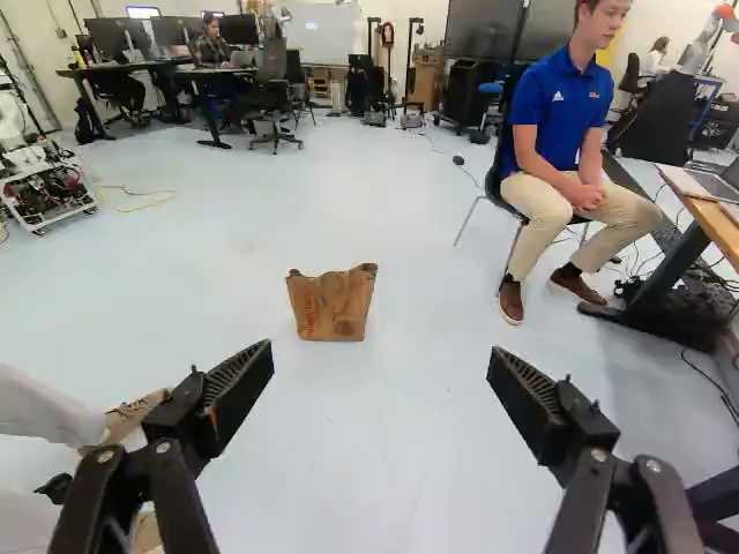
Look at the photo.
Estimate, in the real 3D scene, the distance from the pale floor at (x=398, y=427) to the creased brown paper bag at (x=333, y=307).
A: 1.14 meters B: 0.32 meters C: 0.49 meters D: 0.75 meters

C

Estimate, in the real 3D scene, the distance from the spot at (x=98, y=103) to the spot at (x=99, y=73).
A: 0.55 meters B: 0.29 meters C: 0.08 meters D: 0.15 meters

A

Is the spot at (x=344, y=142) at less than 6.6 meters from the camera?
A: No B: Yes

B

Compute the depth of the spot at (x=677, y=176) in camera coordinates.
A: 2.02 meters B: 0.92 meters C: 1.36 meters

B

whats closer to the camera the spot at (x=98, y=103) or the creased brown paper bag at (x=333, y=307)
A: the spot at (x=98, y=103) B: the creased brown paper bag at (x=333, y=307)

B

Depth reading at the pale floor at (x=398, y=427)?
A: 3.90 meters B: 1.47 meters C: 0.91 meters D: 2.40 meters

C

